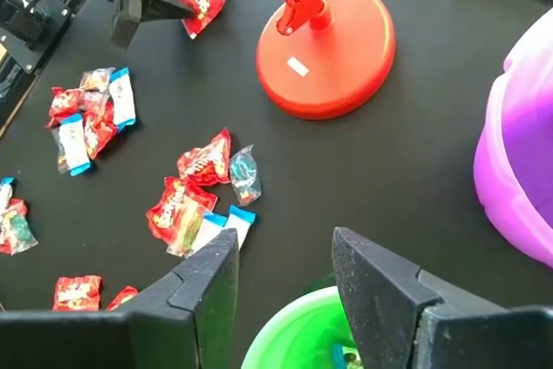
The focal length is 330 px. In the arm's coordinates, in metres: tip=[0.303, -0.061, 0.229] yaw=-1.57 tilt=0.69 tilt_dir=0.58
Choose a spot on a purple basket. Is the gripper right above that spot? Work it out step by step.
Purple basket: pixel (526, 163)
Going straight down, the gripper lands at: (372, 251)
Gap right in the picture ~ 0.131 m
Gap up in the picture ~ 0.073 m
Picture right, in the arm's axes = (cos(yaw), sin(yaw)) = (cos(-1.57), sin(-1.57)) = (0.001, -1.000)
Picture up, in the arm's axes = (-sin(yaw), cos(yaw)) = (1.000, 0.001)
Move = gap right * picture right + gap up * picture up = 0.131 * (0.001, -1.000) + 0.073 * (1.000, 0.001) = (0.073, -0.131) m
Target = tip + move = (0.303, -0.061) + (0.073, -0.131) = (0.376, -0.192) m
Distance to move = sqrt(0.073**2 + (-0.131)**2) = 0.150 m
Lined up (within 0.02 m)? 0.150 >= 0.02, so no
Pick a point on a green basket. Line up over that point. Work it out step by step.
Green basket: pixel (279, 342)
Going straight down, the gripper lands at: (372, 251)
Gap right in the picture ~ -0.052 m
Gap up in the picture ~ -0.063 m
Picture right, in the arm's axes = (cos(yaw), sin(yaw)) = (cos(-1.57), sin(-1.57)) = (0.001, -1.000)
Picture up, in the arm's axes = (-sin(yaw), cos(yaw)) = (1.000, 0.001)
Move = gap right * picture right + gap up * picture up = -0.052 * (0.001, -1.000) + (-0.063) * (1.000, 0.001) = (-0.063, 0.052) m
Target = tip + move = (0.303, -0.061) + (-0.063, 0.052) = (0.240, -0.009) m
Distance to move = sqrt((-0.063)**2 + 0.052**2) = 0.082 m
Lined up already (within 0.02 m)? 0.082 >= 0.02, so no
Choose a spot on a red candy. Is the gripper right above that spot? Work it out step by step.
Red candy: pixel (76, 290)
Going straight down, the gripper lands at: (372, 251)
Gap right in the picture ~ -0.379 m
Gap up in the picture ~ -0.053 m
Picture right, in the arm's axes = (cos(yaw), sin(yaw)) = (cos(-1.57), sin(-1.57)) = (0.001, -1.000)
Picture up, in the arm's axes = (-sin(yaw), cos(yaw)) = (1.000, 0.001)
Move = gap right * picture right + gap up * picture up = -0.379 * (0.001, -1.000) + (-0.053) * (1.000, 0.001) = (-0.053, 0.379) m
Target = tip + move = (0.303, -0.061) + (-0.053, 0.379) = (0.250, 0.318) m
Distance to move = sqrt((-0.053)**2 + 0.379**2) = 0.383 m
Lined up (within 0.02 m)? 0.383 >= 0.02, so no
